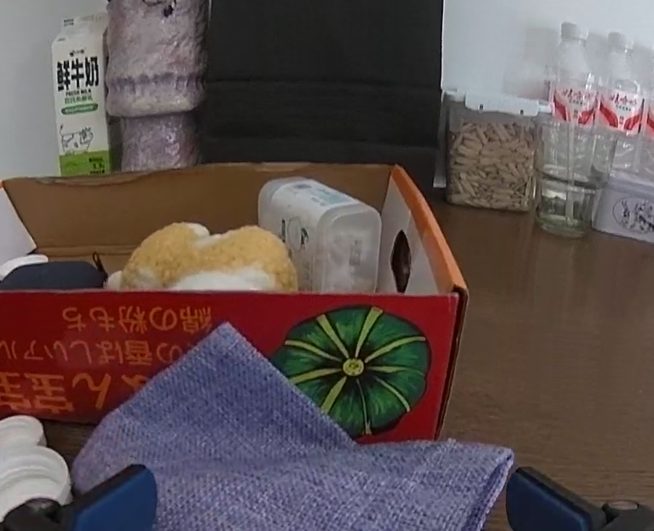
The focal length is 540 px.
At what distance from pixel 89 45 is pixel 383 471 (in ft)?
2.10

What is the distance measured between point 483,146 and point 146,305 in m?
0.45

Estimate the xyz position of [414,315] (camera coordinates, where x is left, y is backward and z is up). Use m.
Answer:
(-0.030, -0.183, -0.017)

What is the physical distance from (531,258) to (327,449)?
313 millimetres

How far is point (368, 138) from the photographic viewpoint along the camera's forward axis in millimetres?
562

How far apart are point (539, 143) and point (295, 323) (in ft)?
1.43

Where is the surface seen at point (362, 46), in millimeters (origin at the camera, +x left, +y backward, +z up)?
(-36, -530, 229)

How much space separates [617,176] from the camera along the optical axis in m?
0.50

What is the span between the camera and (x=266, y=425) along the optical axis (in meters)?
0.19

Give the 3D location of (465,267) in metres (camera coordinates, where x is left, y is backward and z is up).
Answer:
(-0.106, -0.407, 0.000)

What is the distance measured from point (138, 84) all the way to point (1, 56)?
14.39 inches

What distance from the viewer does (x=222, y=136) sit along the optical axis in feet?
1.92

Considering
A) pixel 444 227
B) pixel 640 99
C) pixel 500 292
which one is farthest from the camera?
pixel 640 99

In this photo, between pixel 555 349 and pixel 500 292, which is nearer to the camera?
pixel 555 349

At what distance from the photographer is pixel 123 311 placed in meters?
0.18

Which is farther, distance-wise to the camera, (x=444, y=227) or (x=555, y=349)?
(x=444, y=227)

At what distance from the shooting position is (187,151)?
2.076 feet

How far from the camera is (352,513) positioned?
138 mm

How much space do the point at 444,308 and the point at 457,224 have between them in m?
0.35

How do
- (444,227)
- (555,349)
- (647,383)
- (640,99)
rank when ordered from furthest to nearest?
1. (640,99)
2. (444,227)
3. (555,349)
4. (647,383)

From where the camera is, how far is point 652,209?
497mm

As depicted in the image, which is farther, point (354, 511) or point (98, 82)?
point (98, 82)

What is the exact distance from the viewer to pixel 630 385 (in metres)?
0.26
